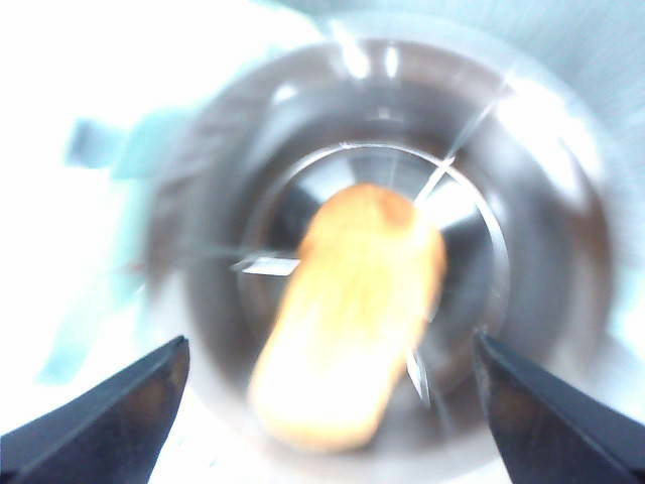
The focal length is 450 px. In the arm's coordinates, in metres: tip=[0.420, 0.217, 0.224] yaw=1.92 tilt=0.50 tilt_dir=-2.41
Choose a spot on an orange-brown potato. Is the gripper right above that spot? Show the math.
Orange-brown potato: pixel (364, 286)
Where the gripper would land: (355, 332)
Gap right in the picture ≈ 0.004 m
Gap up in the picture ≈ 0.017 m
Picture right, in the arm's axes = (cos(yaw), sin(yaw)) = (cos(1.92), sin(1.92)) = (-0.342, 0.940)
Picture up, in the arm's axes = (-sin(yaw), cos(yaw)) = (-0.940, -0.342)
Move = gap right × picture right + gap up × picture up = 0.004 × (-0.342, 0.940) + 0.017 × (-0.940, -0.342) = (-0.017, -0.002) m
Goal = tip + move = (0.420, 0.217) + (-0.017, -0.002) = (0.403, 0.215) m
Length of the move = √((-0.017)² + (-0.002)²) = 0.017 m
Lined up (within 0.02 m)? 0.017 < 0.02, so yes
